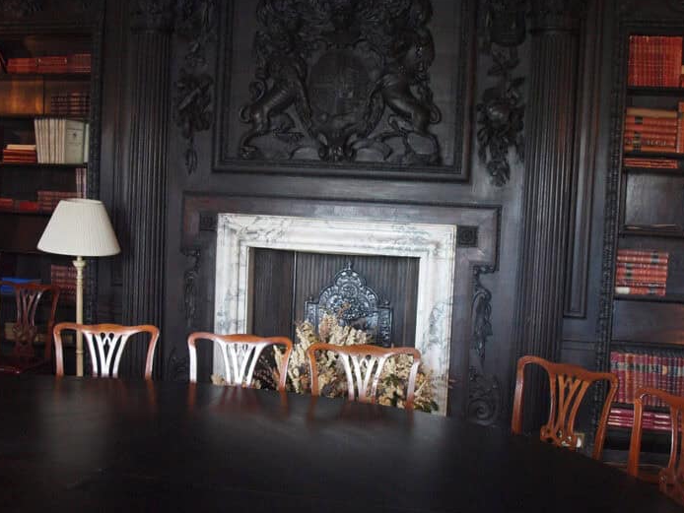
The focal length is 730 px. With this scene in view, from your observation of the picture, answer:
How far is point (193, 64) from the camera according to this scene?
4346 millimetres

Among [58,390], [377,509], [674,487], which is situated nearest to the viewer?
[377,509]

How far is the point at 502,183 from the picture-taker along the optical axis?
3.95 metres

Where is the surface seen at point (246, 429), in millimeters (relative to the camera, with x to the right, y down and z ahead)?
(-275, 505, 2154)

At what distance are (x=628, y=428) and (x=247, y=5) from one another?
3.27m

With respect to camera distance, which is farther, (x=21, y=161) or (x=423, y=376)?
(x=21, y=161)

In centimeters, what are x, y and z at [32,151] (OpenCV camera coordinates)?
(-197, -67, 477)

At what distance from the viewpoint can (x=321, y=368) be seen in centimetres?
371

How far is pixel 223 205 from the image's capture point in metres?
4.33

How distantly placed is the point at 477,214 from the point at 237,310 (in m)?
1.52

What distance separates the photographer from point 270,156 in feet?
14.0

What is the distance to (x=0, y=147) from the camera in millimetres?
4968

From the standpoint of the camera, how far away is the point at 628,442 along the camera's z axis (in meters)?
4.08

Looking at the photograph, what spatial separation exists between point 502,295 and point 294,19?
6.45 feet

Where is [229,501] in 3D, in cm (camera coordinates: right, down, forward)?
(-25, 54, 163)

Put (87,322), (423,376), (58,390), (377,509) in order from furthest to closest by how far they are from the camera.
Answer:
(87,322), (423,376), (58,390), (377,509)

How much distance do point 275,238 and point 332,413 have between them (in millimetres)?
2046

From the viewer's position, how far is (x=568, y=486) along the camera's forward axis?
1.78 meters

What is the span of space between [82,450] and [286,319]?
260 centimetres

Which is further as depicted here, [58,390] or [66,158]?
[66,158]

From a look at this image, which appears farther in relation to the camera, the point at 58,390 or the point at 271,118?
the point at 271,118

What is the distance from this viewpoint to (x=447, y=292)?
13.3ft

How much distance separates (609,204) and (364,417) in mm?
2209
